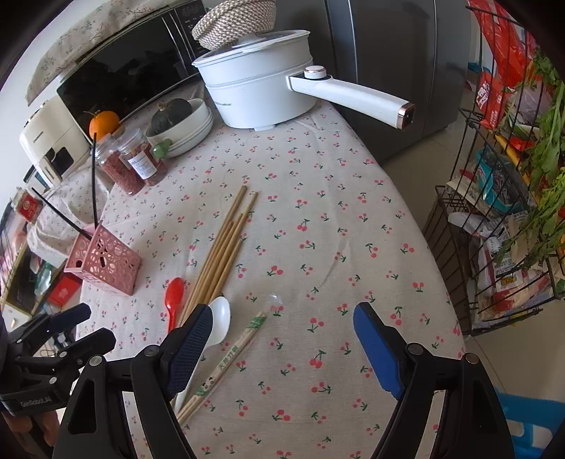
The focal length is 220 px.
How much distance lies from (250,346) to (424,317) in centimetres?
17.7

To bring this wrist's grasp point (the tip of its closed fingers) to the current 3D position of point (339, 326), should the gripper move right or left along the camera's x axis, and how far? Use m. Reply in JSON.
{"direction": "right", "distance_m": 0.052}

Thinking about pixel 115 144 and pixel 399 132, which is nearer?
pixel 115 144

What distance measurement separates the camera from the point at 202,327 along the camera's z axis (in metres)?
0.099

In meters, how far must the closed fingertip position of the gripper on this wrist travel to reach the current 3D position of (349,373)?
0.104

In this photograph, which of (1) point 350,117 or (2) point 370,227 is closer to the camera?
(2) point 370,227

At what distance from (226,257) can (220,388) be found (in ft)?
0.498

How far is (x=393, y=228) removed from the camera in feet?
0.754

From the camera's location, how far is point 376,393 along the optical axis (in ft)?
0.495

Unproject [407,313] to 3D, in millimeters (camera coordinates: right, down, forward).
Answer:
(120, 64, 181)

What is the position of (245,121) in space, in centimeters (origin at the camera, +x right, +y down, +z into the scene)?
(-7.3, -24.2, 35.9)

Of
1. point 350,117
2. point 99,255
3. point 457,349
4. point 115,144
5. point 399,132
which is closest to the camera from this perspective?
point 457,349

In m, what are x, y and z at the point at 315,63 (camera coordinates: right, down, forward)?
(0.079, -0.459, 0.390)

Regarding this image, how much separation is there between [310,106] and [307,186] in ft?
0.695

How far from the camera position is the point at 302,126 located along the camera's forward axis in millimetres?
366

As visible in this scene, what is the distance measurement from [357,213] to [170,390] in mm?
252

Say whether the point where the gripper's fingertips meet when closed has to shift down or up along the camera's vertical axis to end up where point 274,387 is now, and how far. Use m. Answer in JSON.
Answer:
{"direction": "down", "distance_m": 0.096}

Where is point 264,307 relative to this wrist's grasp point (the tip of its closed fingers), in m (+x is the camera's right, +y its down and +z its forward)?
(-0.021, 0.025, 0.092)

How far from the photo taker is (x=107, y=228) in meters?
0.353

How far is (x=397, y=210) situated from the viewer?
240 millimetres

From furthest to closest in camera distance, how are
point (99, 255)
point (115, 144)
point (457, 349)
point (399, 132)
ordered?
1. point (399, 132)
2. point (115, 144)
3. point (99, 255)
4. point (457, 349)

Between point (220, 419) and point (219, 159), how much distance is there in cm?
39.7

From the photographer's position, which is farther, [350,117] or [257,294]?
[350,117]

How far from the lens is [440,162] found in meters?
0.644

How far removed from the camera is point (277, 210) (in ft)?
0.921

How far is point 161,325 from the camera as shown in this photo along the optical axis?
0.231 m

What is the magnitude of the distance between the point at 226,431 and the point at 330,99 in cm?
43.6
